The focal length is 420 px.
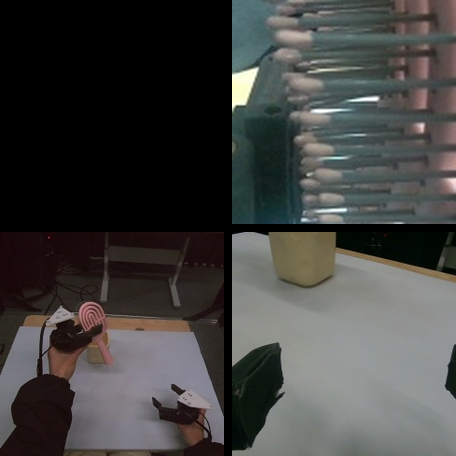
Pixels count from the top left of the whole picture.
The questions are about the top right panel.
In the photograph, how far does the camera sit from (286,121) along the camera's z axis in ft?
0.26

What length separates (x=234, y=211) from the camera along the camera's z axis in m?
0.06

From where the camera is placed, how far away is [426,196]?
71 millimetres

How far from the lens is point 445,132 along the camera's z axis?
65mm

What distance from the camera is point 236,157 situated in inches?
2.84

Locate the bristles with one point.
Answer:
(363,89)

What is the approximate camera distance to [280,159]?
8.1 cm
